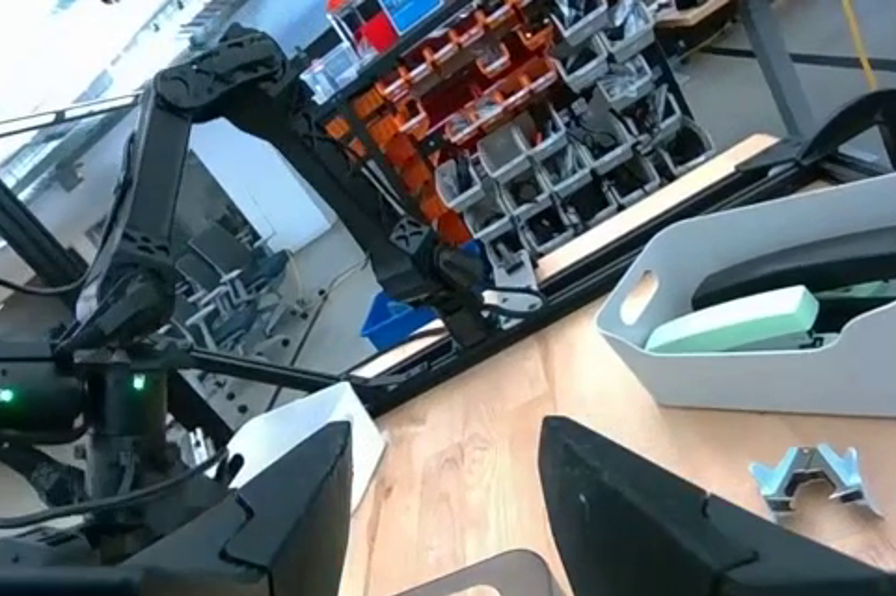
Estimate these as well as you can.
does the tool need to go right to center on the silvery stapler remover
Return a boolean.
true
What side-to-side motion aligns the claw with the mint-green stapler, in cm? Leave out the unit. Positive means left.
-22.2
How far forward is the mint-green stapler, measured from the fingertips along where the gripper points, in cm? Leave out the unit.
28.4
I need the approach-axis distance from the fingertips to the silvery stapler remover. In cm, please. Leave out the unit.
18.4
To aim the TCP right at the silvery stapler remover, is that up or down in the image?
down
